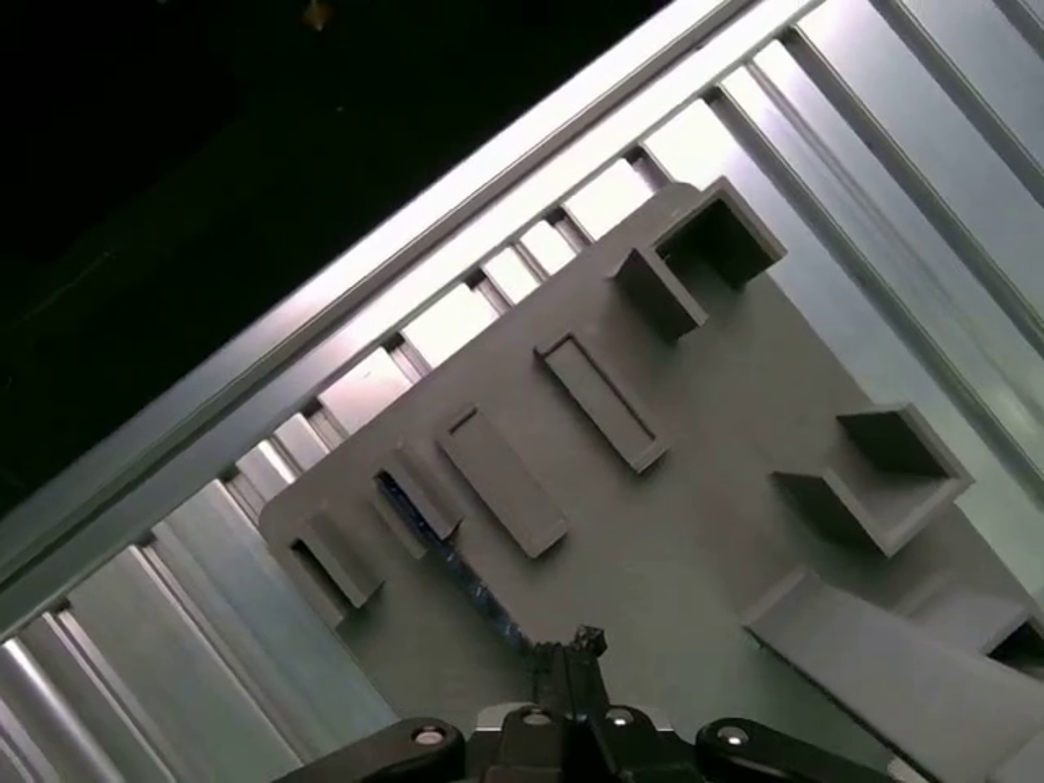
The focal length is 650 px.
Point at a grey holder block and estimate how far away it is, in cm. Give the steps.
Pixel: (889, 485)
Endpoints: (818, 529), (930, 429)
Size in the image = √((930 − 818)² + (529 − 429)²) = 150 px
Actual size ≈ 5.1 cm
Distance = focal length × actual size ÷ size in the image = 650 × 5.1 ÷ 150 = 22.1 cm
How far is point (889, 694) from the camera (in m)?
0.15
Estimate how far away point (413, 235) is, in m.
0.24
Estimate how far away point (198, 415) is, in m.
0.24
